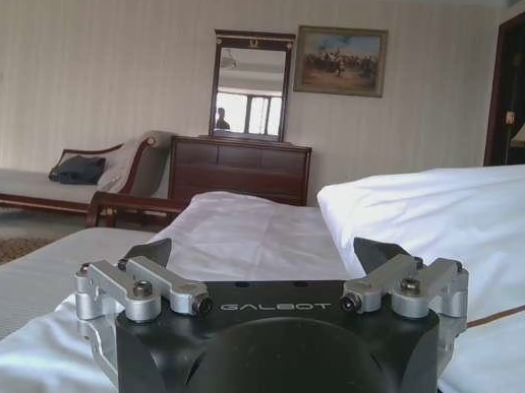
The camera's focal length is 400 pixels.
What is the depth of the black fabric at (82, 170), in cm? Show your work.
Real size ≈ 44.6 cm
Edge pixels: (51, 170), (103, 170)
Apparent size = 103 - 51 = 52 px
Distance from the camera = focal length · real size / apparent size = 400 · 44.6 / 52 = 343.1 cm
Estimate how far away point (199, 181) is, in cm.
333.4
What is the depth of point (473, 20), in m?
3.541
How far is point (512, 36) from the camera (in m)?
3.343
